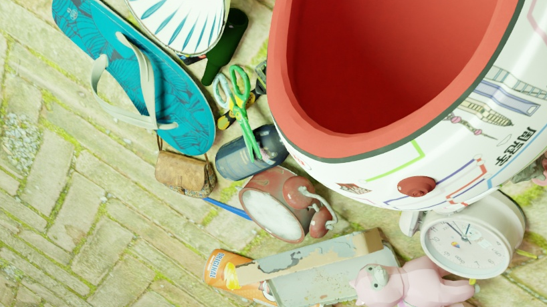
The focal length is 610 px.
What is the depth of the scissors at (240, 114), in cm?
77.8
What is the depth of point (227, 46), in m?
0.73
